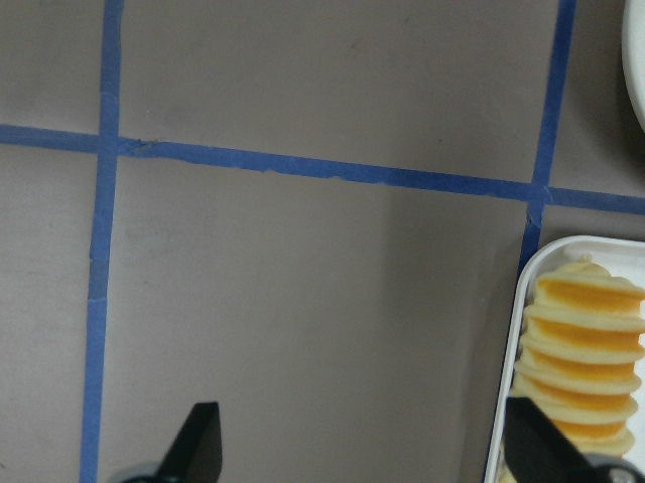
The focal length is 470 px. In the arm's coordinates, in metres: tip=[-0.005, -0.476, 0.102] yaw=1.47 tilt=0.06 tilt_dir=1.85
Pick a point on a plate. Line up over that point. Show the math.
Plate: pixel (621, 257)
Going straight down, the gripper lands at: (335, 330)
Error right in the image ≈ 0.167 m
Error up in the image ≈ 0.039 m
Image right, in the arm's axes = (cos(yaw), sin(yaw)) = (cos(1.47), sin(1.47)) = (0.101, 0.995)
Image up, in the arm's axes = (-sin(yaw), cos(yaw)) = (-0.995, 0.101)
Move = error right × image right + error up × image up = 0.167 × (0.101, 0.995) + 0.039 × (-0.995, 0.101) = (-0.022, 0.170) m
New position = tip + move = (-0.005, -0.476) + (-0.022, 0.170) = (-0.027, -0.306) m
Distance to move = √((-0.022)² + 0.170²) = 0.171 m
Lined up already (within 0.02 m)? 0.171 ≥ 0.02, so no
